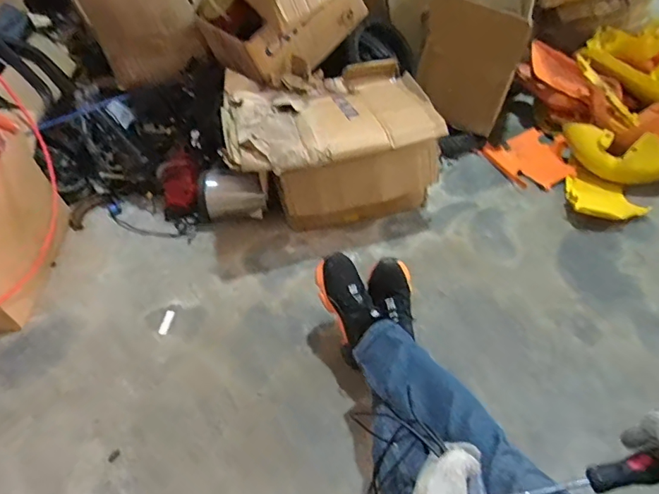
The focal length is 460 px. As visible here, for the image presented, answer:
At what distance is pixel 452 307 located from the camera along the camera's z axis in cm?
119.8

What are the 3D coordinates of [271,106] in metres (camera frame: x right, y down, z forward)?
(-0.157, -0.385, 1.260)

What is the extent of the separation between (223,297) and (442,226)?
68.4cm

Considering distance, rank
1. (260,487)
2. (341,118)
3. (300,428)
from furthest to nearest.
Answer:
1. (341,118)
2. (300,428)
3. (260,487)

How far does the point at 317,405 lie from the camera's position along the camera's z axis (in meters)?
1.086

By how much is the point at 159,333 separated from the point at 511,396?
2.948 feet

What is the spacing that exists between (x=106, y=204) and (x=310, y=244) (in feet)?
2.410

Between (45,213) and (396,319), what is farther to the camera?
(45,213)

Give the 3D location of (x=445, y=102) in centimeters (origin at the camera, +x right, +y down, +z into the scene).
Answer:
(41.6, -51.8, 162.9)

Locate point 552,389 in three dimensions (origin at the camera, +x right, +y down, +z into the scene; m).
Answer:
(0.507, 0.325, 1.040)

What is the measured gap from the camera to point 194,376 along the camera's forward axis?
1.139m

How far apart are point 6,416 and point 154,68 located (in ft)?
4.065

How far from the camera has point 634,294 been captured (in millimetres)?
1203

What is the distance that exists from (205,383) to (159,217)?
2.129ft

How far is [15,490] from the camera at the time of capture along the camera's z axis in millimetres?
1004

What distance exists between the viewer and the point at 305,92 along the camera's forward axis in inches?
54.48

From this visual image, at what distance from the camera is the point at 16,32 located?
1.578 metres

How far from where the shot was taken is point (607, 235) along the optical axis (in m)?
1.303

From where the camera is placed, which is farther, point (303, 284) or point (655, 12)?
point (655, 12)

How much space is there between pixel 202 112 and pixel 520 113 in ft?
3.927

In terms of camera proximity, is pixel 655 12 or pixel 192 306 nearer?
pixel 192 306

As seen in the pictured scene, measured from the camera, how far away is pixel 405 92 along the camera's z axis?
4.366 ft

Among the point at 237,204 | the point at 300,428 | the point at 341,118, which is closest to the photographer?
the point at 300,428
